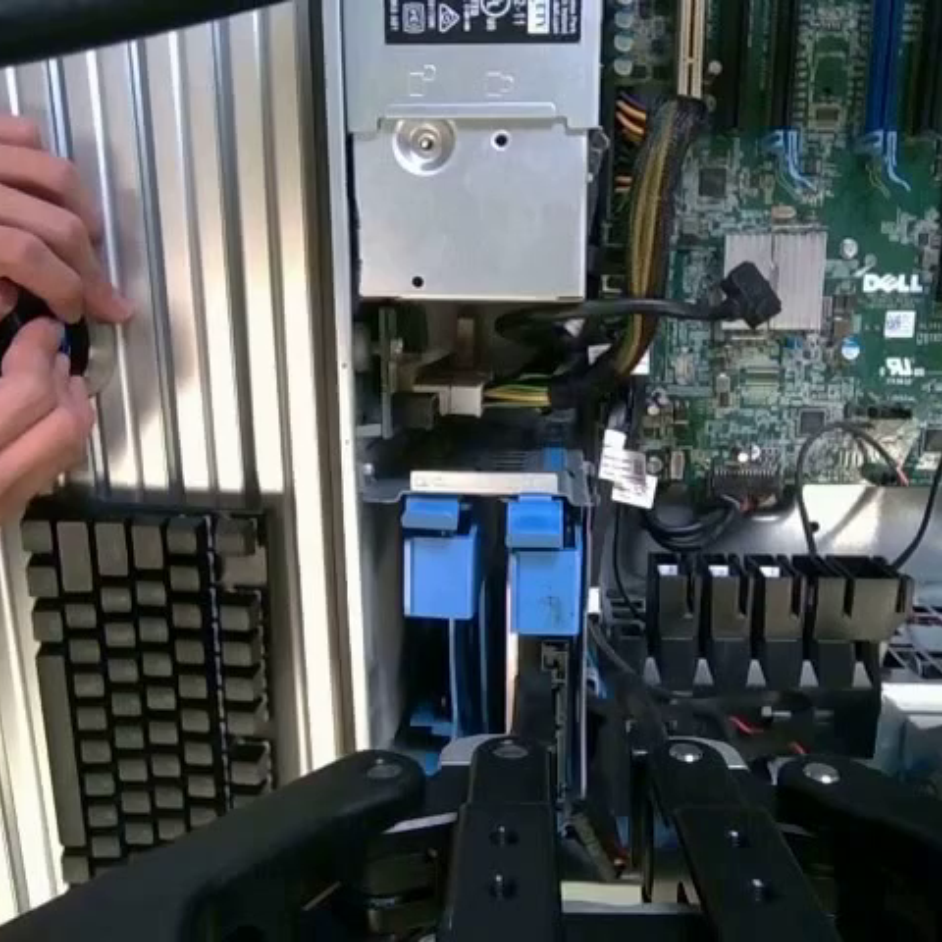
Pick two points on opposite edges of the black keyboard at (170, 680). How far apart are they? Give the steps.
Physical size ≈ 12.1 cm
Edges: (41, 693), (266, 671)
Size in the image = √((266 − 41)² + (693 − 671)²) = 226 px
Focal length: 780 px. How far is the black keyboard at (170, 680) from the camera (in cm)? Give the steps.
Depth = focal length × physical size ÷ size in the image = 780 × 12.1 ÷ 226 = 41.8 cm
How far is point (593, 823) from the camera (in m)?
0.246
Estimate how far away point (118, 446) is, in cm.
40.3
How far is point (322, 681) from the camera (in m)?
0.414
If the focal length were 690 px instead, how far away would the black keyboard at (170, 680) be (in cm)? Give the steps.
Depth = focal length × physical size ÷ size in the image = 690 × 12.1 ÷ 226 = 36.9 cm
